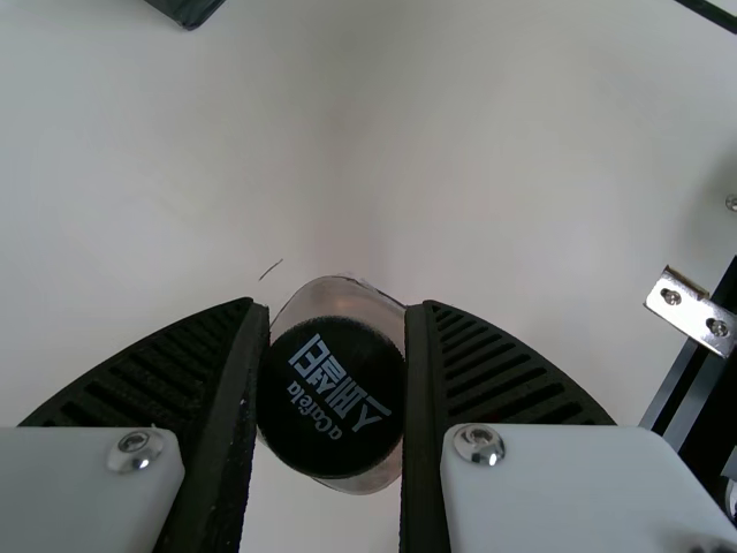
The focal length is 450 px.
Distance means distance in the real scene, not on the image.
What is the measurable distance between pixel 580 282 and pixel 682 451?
0.450 ft

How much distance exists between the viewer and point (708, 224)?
0.351 metres

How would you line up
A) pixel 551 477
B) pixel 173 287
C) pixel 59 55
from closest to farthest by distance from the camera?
pixel 551 477 < pixel 173 287 < pixel 59 55

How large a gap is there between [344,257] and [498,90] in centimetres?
18.9

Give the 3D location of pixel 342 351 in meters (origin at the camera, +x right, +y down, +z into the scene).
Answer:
(-0.006, 0.020, 0.108)

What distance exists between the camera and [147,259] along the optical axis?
331 millimetres

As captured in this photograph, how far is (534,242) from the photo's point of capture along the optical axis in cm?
34.3

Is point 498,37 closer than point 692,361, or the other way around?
point 692,361

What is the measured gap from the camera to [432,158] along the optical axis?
354 mm

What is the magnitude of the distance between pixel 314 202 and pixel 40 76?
0.247m

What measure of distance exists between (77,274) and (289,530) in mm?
236

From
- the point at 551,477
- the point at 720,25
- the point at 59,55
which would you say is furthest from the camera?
the point at 720,25

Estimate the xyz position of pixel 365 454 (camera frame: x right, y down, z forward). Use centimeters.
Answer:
(-0.1, 4.4, 10.8)

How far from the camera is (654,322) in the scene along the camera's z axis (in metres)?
0.334

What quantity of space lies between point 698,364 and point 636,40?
27.3cm

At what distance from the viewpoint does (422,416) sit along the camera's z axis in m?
0.085

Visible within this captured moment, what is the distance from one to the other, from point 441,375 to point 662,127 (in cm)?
38.2

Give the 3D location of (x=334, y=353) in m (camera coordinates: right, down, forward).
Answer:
(-0.008, 0.020, 0.108)

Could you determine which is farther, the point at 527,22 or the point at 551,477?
the point at 527,22

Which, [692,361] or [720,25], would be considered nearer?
[692,361]

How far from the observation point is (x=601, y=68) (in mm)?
376

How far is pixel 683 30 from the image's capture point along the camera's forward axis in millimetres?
387

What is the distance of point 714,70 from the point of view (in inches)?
14.94
